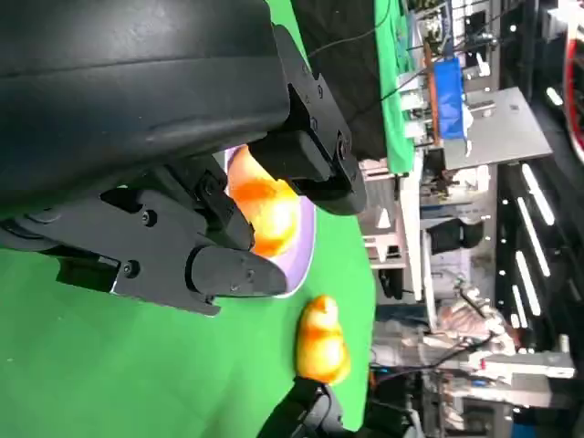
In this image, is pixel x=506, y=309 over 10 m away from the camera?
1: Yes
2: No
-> 2
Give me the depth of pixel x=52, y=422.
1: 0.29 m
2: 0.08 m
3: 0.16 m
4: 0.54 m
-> 3
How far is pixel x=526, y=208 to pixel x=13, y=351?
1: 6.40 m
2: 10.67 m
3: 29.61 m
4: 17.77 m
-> 1
